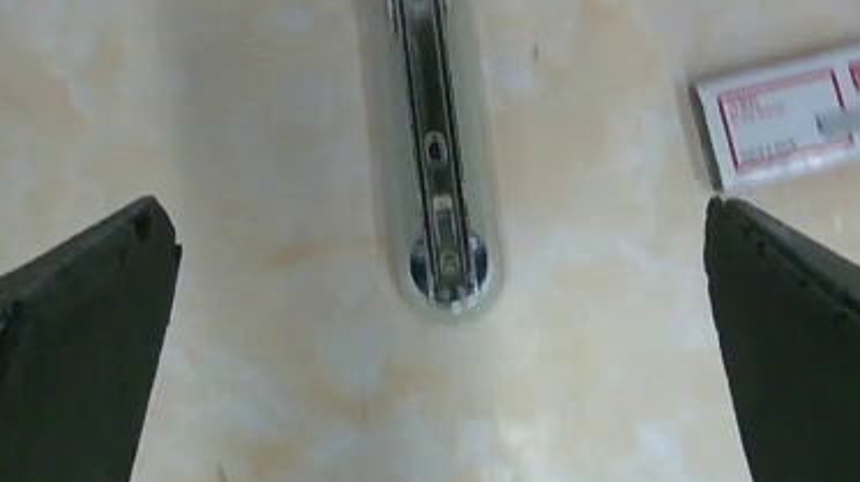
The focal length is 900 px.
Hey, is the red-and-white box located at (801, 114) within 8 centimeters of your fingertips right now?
no
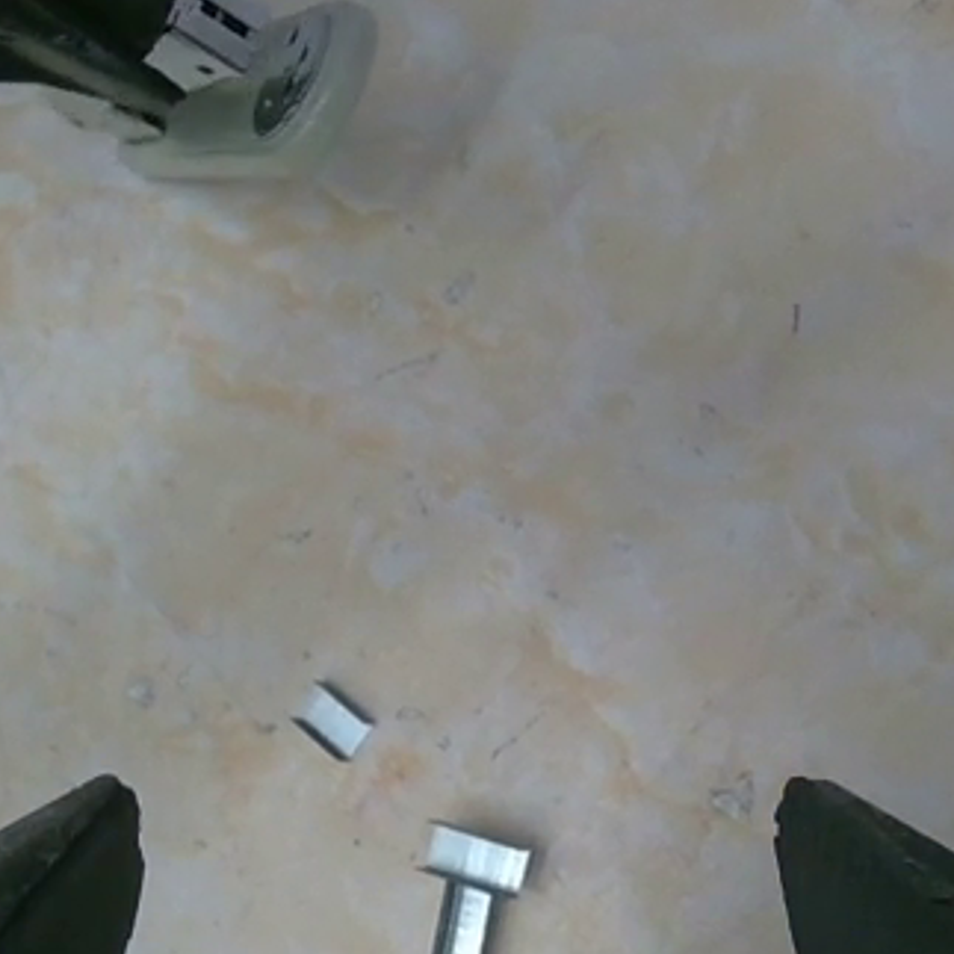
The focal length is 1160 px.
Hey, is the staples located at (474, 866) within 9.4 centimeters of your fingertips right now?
no
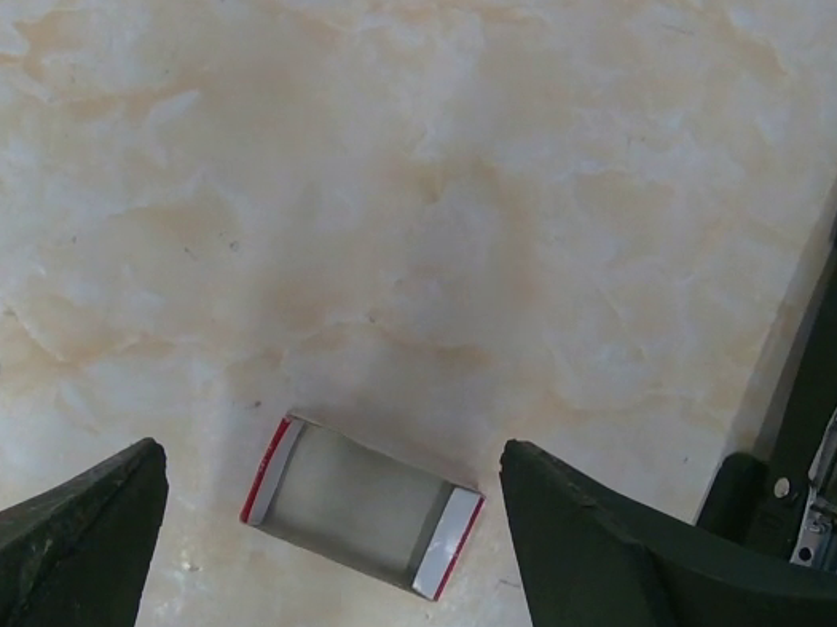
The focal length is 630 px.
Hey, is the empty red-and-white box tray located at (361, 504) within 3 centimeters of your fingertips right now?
no
